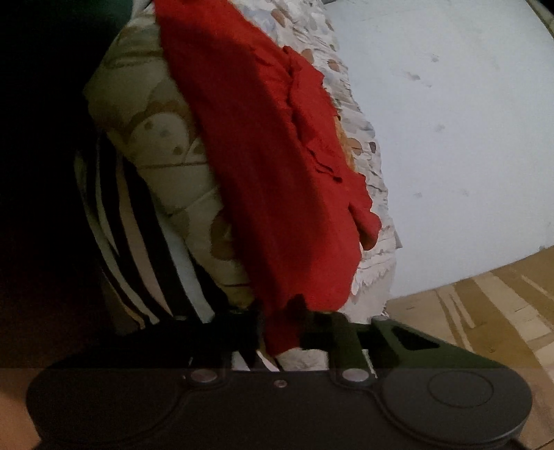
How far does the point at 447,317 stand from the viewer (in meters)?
1.054

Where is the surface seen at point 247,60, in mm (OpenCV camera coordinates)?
(-25, -136, 162)

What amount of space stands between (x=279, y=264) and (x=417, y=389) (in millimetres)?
117

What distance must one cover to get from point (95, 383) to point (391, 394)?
6.8 cm

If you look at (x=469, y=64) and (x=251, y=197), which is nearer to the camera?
(x=251, y=197)

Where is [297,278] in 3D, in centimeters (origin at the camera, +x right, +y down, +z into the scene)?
(1.1, 2.5, 16.3)

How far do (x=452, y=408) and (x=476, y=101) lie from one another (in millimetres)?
1976

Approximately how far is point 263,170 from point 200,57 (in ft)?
0.314

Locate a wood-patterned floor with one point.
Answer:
[485,312]

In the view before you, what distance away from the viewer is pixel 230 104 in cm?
14.8

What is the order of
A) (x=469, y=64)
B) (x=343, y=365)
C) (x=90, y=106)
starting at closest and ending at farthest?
(x=343, y=365), (x=90, y=106), (x=469, y=64)

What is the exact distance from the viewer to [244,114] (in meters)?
0.153

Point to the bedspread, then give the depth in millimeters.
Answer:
[163, 145], 135 millimeters

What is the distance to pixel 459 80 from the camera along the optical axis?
1.198 m

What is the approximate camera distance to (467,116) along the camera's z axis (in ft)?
4.049

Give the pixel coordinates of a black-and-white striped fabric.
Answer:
(139, 263)

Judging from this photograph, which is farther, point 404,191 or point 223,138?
point 404,191

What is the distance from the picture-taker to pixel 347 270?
8.77 inches

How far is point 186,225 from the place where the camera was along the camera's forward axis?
0.151 metres

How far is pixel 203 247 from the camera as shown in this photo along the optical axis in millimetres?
154

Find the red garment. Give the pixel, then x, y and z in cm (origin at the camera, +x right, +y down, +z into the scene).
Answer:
(263, 166), at (-1.0, -4.4, 15.5)
